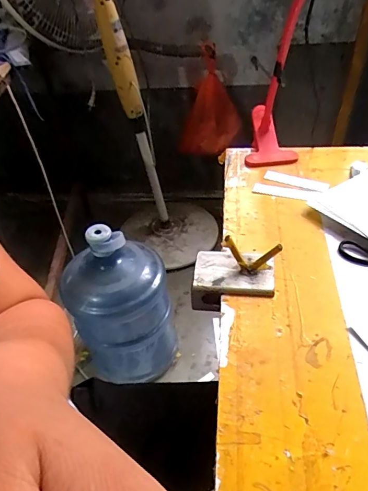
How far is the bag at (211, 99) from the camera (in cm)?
143.4
